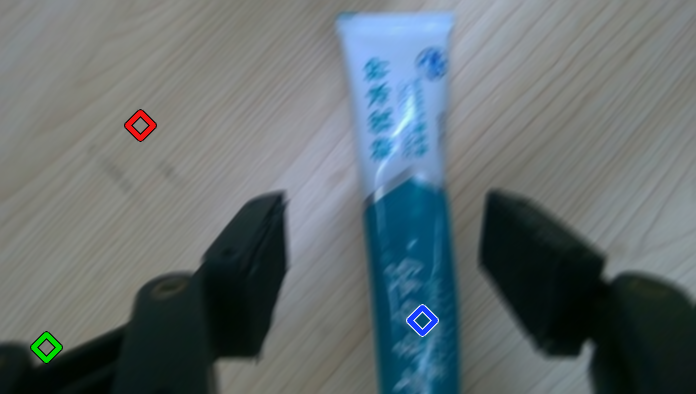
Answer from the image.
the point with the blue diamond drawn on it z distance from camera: 12.9 centimetres
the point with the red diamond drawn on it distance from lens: 16.6 centimetres
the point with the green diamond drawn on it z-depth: 17.8 centimetres
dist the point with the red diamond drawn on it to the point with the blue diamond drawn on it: 15.2 centimetres
